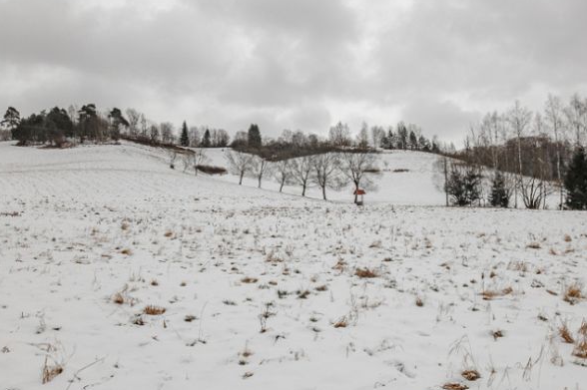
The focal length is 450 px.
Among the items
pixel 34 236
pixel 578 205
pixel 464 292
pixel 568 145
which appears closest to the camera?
pixel 464 292

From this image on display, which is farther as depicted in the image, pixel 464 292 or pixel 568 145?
pixel 568 145

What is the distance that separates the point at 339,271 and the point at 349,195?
194 feet

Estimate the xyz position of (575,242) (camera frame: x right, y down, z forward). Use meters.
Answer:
(8.54, 1.46, 12.45)

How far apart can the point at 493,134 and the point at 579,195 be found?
21198 mm

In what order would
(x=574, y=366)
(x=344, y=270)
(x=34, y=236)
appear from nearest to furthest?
(x=574, y=366), (x=344, y=270), (x=34, y=236)

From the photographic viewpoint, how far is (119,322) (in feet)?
20.3

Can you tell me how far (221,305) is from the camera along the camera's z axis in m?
6.91

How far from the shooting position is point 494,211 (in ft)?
81.0

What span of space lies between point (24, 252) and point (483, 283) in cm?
976

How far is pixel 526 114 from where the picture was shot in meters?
50.3

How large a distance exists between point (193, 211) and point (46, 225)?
952cm

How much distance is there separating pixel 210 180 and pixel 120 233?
2077 inches

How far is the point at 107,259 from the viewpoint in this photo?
33.1 feet

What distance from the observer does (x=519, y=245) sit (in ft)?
39.1

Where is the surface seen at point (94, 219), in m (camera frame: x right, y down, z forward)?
(-8.06, 1.10, 19.73)

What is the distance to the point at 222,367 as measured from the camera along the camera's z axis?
486 cm

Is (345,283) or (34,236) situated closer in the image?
(345,283)

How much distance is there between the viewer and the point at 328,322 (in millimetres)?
6098

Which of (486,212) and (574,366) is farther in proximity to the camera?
(486,212)

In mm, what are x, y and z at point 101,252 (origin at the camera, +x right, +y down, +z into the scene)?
(-4319, 1375, 10927)

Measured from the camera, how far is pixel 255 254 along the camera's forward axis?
10.8 metres

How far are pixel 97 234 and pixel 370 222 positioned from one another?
32.7ft
